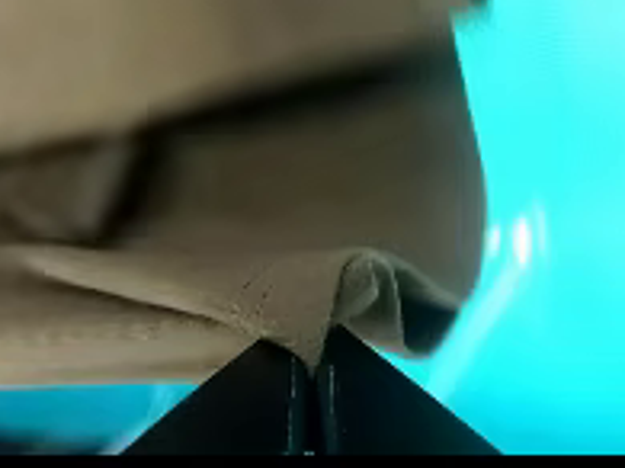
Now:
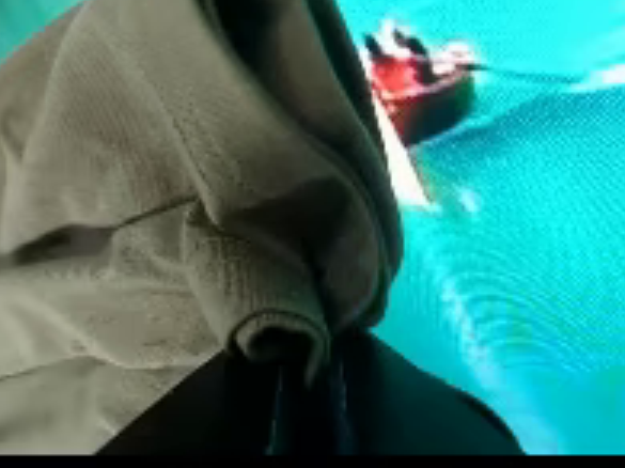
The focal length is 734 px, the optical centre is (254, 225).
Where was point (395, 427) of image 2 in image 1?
on the gripper
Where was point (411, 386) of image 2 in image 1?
on the gripper
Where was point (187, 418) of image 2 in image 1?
on the gripper
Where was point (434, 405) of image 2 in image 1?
on the gripper
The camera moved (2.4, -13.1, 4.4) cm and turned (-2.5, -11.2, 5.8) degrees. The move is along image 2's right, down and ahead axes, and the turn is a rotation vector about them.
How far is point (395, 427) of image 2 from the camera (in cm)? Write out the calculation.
Same point in image 1: it moves with the camera, so can't triangulate
Estimated depth: about 11.0 cm
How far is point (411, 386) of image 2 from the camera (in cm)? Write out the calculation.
Same point in image 1: it moves with the camera, so can't triangulate
Estimated depth: about 12.5 cm
